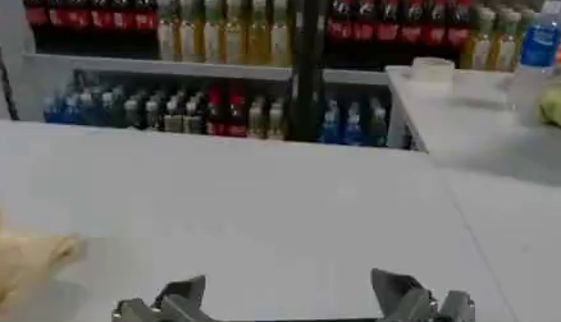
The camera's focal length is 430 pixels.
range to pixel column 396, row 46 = 134.1 centimeters.
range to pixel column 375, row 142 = 142.8 centimeters.
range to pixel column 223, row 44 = 136.9 centimeters.
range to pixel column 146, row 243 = 42.1 centimeters.
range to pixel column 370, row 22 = 131.8 centimeters.
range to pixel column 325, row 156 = 62.6 centimeters.
